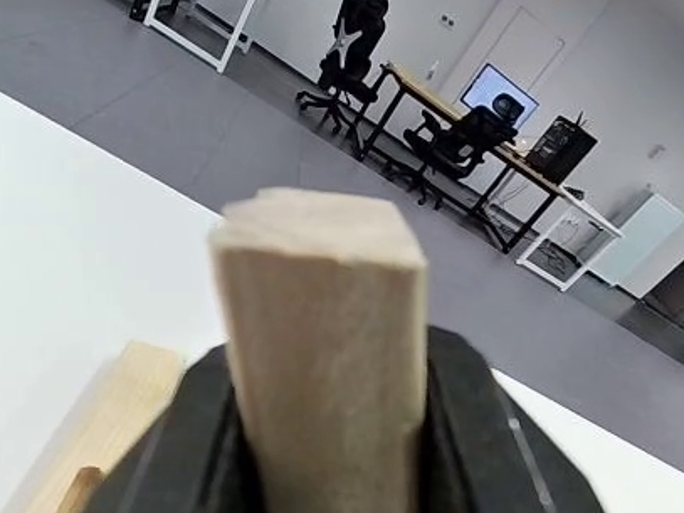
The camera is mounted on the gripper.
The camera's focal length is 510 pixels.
Seen from the camera, the leg @ 326,327 lies at a depth of 5.8 centimeters.
The straight-line distance between point 194,374 and point 414,488 is 3.4 centimeters.
The scene depth at point 414,488 is 6.5 centimeters.
Between point 214,434 and point 115,359, the object deeper in the scene is point 115,359.
